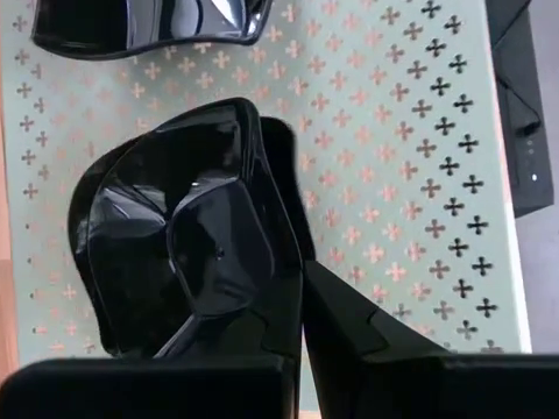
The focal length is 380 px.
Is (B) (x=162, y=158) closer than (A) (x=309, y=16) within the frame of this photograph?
Yes

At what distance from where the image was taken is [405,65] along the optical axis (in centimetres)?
15.3

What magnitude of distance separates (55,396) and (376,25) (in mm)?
164

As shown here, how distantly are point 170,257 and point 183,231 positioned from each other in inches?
0.40

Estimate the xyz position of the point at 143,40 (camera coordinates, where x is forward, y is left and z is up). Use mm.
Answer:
(138, 50, 63)

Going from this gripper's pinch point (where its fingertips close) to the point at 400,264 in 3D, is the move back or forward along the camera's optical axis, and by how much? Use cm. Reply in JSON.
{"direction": "forward", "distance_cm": 4.1}

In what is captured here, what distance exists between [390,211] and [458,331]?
5.3 centimetres

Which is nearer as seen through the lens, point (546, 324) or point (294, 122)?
point (294, 122)

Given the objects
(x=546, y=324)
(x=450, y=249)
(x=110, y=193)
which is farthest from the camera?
(x=546, y=324)

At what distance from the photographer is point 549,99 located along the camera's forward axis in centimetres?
109.3

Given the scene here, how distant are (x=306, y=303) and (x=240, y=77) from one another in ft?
0.361

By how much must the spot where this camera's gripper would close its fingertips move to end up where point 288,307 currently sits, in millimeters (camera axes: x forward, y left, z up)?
(-35, 6, -1)

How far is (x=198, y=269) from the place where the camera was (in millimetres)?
125

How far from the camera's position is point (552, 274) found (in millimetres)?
1075

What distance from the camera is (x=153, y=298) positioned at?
5.07 inches

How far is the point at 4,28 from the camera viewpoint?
0.175 m

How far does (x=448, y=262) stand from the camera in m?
0.148

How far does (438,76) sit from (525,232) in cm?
113.2

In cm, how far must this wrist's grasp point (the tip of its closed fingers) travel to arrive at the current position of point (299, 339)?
4.3

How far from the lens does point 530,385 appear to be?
3.6 cm

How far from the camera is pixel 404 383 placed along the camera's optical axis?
0.143 ft

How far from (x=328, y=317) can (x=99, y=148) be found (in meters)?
0.139

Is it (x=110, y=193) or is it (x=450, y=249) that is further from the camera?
(x=450, y=249)

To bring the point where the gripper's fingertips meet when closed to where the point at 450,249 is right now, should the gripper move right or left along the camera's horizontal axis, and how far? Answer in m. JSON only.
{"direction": "right", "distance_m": 0.058}

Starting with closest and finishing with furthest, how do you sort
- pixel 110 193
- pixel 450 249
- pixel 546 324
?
pixel 110 193 → pixel 450 249 → pixel 546 324

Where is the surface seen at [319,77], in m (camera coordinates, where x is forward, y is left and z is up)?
(0.157, -0.016, 0.055)

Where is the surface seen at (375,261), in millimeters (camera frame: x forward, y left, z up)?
(152, -38, -21)
